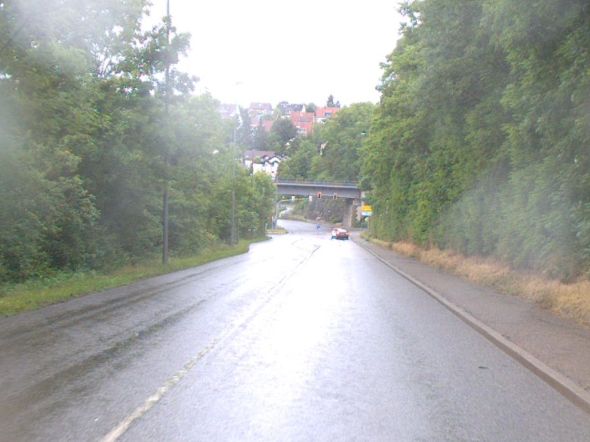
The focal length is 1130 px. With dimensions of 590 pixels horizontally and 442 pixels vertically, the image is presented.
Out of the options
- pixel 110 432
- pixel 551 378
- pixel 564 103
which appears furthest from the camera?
pixel 564 103

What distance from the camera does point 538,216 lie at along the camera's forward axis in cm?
2956

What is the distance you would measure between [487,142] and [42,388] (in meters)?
29.0

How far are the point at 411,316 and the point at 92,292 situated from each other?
9.08 meters

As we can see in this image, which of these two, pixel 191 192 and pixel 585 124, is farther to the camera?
pixel 191 192

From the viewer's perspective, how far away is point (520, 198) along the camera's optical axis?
32.7 meters

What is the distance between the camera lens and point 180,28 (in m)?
39.1

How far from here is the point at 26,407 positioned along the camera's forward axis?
9912mm

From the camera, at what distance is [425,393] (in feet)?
35.2

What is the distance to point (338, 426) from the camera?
29.1ft

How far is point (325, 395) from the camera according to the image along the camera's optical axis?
10.5 metres

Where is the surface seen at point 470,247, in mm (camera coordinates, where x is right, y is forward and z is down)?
(6463, 41193, 940)

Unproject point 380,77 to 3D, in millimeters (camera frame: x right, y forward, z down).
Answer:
(4660, 61556, -7439)

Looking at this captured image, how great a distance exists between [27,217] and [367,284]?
357 inches

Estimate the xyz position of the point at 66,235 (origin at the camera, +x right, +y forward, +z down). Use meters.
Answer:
(-6.57, 33.15, 0.40)

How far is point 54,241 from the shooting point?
107ft

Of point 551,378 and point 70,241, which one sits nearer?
point 551,378

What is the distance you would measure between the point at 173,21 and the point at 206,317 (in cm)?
2150

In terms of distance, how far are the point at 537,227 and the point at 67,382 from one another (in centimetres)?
2061

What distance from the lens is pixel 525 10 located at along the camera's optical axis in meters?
22.7

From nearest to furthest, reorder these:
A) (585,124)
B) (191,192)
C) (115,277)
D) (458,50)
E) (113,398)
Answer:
(113,398) < (585,124) < (115,277) < (458,50) < (191,192)

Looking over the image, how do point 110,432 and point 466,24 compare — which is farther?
point 466,24

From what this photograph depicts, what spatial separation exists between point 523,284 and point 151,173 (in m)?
13.5
